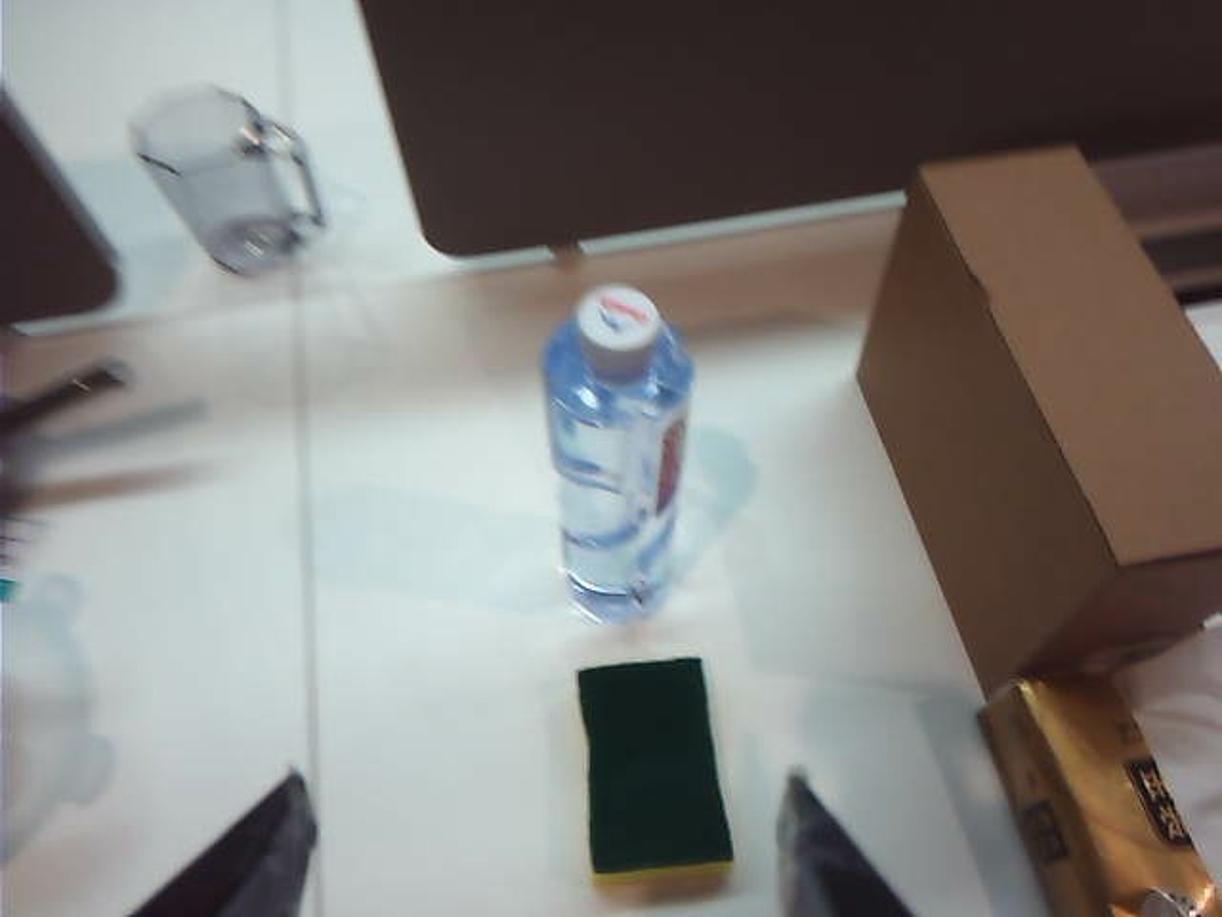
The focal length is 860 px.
Q1. Which direction in the image, down or up, should the sponge be moved toward the bottle?
A1. up

Q2. Does the width of the sponge exceed 100 millimetres?
A2. no

